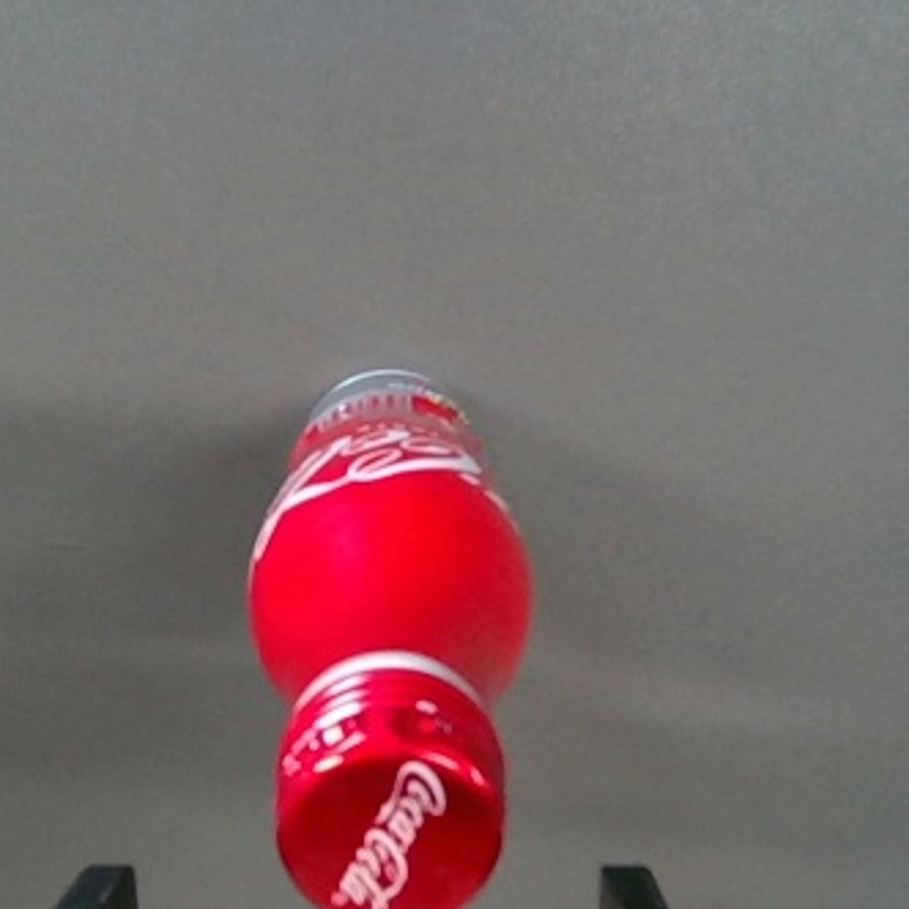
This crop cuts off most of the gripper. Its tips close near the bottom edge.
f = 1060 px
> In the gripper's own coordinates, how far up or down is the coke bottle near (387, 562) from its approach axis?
Up: 5.0cm.
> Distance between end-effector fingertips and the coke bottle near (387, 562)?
5.1cm.
